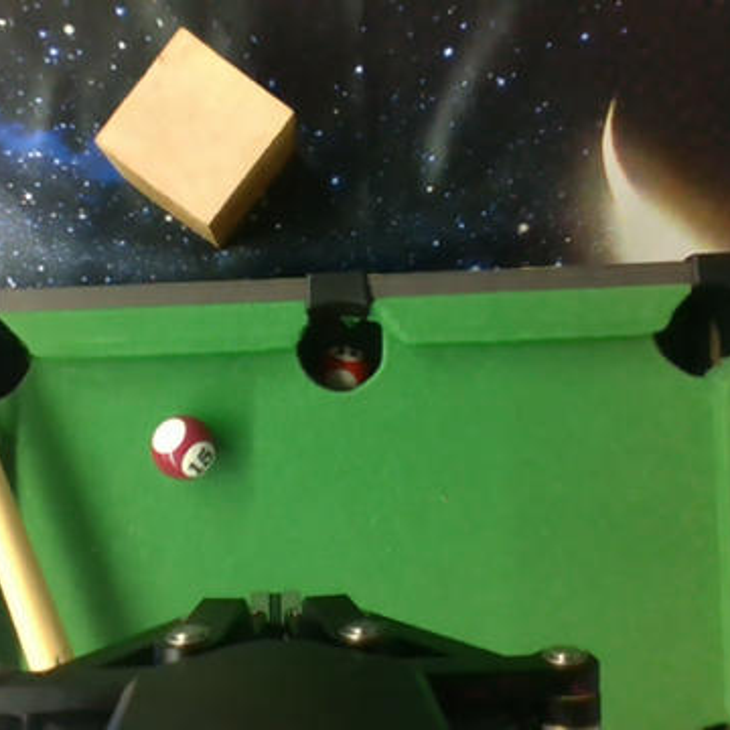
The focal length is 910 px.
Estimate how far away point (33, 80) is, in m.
0.422
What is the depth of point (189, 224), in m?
0.404
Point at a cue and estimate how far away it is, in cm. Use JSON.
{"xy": [23, 580], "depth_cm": 32.9}
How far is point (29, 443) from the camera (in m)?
0.364
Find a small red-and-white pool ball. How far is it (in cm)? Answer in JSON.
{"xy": [185, 439], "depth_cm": 34.0}
